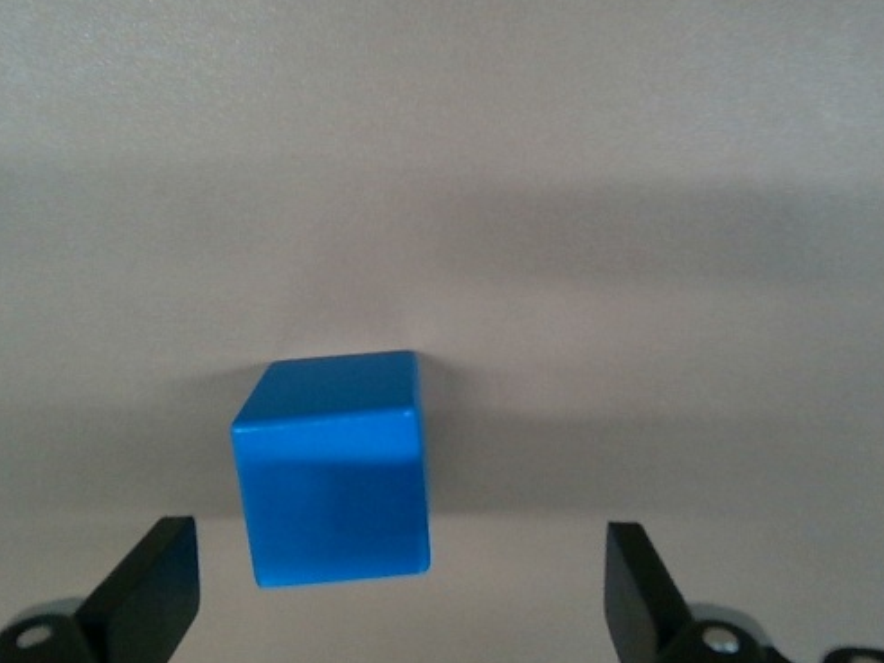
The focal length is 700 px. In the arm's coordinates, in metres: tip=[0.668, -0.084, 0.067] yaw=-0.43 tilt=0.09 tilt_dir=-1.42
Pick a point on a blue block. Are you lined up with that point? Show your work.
Blue block: pixel (328, 427)
Where the gripper would land: (409, 496)
Gap right in the picture ~ -0.020 m
Gap up in the picture ~ 0.020 m
Picture right, in the arm's axes = (cos(yaw), sin(yaw)) = (cos(-0.43), sin(-0.43)) = (0.909, -0.417)
Picture up, in the arm's axes = (-sin(yaw), cos(yaw)) = (0.417, 0.909)
Move = gap right * picture right + gap up * picture up = -0.020 * (0.909, -0.417) + 0.020 * (0.417, 0.909) = (-0.010, 0.027) m
Goal = tip + move = (0.668, -0.084) + (-0.010, 0.027) = (0.658, -0.057) m
Length of the move = sqrt((-0.010)**2 + 0.027**2) = 0.029 m
Lined up (within 0.02 m)? 0.029 >= 0.02, so no
